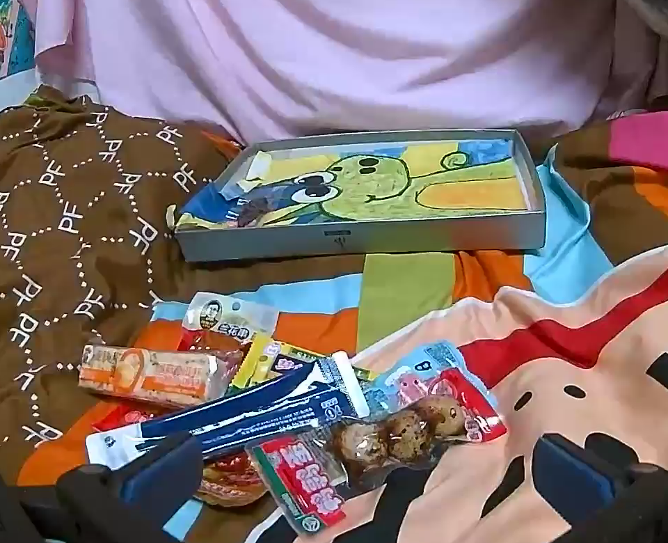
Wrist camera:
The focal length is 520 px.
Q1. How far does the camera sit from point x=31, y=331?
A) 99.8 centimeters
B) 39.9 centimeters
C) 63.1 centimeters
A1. B) 39.9 centimeters

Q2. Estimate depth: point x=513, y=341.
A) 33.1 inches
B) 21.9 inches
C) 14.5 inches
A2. C) 14.5 inches

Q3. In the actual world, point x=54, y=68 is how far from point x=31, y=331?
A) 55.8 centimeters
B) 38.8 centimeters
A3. A) 55.8 centimeters

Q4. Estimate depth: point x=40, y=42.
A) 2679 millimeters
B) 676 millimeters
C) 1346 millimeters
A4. B) 676 millimeters

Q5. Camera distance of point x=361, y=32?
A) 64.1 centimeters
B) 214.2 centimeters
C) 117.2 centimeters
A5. A) 64.1 centimeters

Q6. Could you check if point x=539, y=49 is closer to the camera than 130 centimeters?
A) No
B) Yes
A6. B) Yes

